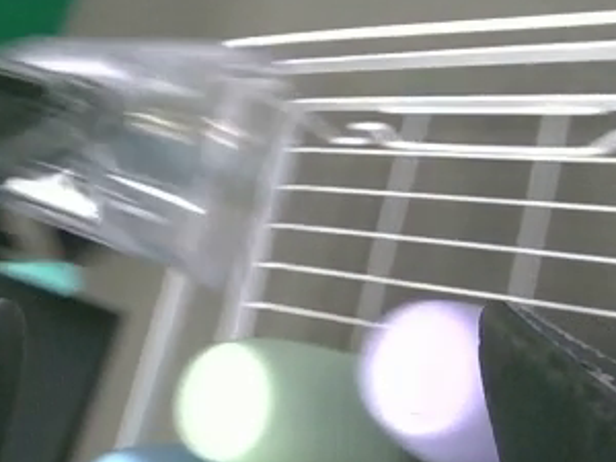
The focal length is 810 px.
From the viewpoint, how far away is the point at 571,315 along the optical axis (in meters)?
0.437

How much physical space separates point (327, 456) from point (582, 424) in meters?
0.276

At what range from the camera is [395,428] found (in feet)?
1.003

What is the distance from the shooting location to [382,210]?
1.731ft

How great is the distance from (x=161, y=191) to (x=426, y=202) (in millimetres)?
280

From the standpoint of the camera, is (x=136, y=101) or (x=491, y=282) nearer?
(x=136, y=101)

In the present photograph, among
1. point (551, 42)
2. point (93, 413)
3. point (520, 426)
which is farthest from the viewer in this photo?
point (93, 413)

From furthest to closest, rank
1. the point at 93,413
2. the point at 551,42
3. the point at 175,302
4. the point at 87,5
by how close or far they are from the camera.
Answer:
the point at 87,5 → the point at 93,413 → the point at 551,42 → the point at 175,302

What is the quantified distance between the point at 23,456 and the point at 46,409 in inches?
1.56

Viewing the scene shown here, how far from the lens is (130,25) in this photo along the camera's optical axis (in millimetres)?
764

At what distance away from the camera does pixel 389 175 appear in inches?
21.06

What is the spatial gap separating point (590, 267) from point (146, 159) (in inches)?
10.86

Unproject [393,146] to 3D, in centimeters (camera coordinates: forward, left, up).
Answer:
(53.8, -5.6, 5.6)

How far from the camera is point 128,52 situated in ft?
0.878

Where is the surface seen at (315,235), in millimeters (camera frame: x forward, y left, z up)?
(553, -4, -2)

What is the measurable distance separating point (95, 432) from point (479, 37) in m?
0.397

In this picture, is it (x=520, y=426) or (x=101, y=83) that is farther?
(x=101, y=83)

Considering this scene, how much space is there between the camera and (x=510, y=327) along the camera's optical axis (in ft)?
0.442

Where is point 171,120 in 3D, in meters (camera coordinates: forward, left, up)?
(0.258, 0.044, 0.036)

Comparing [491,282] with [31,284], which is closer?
[491,282]

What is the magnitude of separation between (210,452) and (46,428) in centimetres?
32.0

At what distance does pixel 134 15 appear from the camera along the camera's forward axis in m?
0.767

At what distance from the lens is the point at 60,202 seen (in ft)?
0.878
